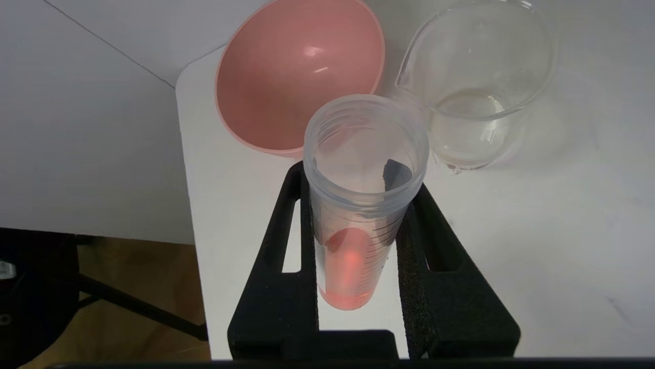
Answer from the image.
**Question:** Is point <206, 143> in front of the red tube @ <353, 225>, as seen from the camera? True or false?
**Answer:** False.

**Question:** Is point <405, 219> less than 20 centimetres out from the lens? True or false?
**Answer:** True.

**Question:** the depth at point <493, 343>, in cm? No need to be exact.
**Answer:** About 6 centimetres from the camera.

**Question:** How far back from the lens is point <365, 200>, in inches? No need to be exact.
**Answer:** That's 4 inches.

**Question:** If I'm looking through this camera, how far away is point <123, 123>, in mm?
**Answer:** About 461 millimetres.

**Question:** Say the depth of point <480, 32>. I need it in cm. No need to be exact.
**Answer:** About 21 centimetres.

